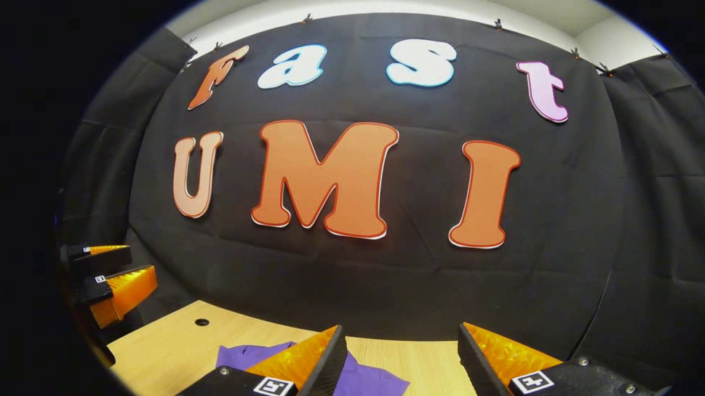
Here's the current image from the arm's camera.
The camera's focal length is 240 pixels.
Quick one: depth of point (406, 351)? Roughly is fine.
Approximately 53 cm.
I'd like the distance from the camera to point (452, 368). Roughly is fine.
Approximately 42 cm.
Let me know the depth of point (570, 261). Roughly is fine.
Approximately 47 cm.
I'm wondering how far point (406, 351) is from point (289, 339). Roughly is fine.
Approximately 36 cm.
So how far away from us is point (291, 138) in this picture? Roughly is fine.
Approximately 58 cm.
